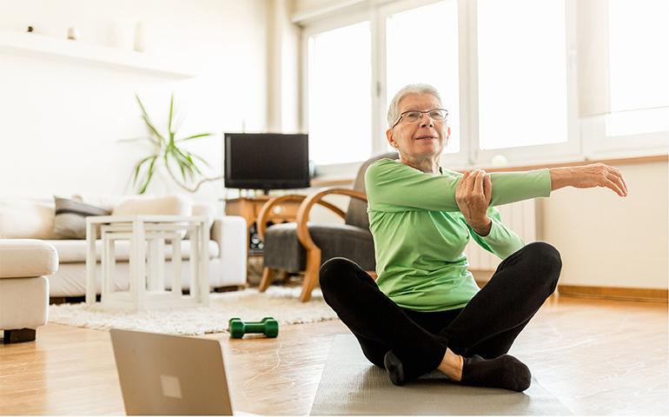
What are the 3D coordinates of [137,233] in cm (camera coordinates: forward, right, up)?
(357, -94, -12)

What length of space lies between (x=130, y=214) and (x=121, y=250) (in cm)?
45

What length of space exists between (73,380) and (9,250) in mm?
869

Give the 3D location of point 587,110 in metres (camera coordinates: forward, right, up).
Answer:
(4.49, 1.52, 0.58)

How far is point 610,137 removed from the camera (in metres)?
4.49

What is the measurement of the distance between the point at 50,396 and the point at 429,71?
14.1 feet

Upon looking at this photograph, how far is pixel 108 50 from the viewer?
535 cm

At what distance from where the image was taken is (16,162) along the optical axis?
5027 mm

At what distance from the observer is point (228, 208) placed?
5688 millimetres

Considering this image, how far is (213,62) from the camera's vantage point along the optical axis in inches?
243

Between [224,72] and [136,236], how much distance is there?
9.76 feet

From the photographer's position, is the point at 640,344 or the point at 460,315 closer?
the point at 460,315

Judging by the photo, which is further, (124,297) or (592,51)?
(592,51)

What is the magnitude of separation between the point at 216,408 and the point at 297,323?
2149 millimetres

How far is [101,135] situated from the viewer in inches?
215

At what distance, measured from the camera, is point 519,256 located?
1819 millimetres

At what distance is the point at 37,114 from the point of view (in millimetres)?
5145

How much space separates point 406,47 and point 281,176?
1.38 meters

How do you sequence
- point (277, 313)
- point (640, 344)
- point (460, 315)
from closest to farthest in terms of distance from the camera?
1. point (460, 315)
2. point (640, 344)
3. point (277, 313)

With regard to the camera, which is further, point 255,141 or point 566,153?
point 255,141

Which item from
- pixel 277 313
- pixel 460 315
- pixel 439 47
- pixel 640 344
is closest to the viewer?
pixel 460 315

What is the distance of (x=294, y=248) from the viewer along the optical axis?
405 centimetres

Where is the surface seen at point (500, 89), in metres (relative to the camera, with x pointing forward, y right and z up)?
(5.10, 1.12, 0.81)
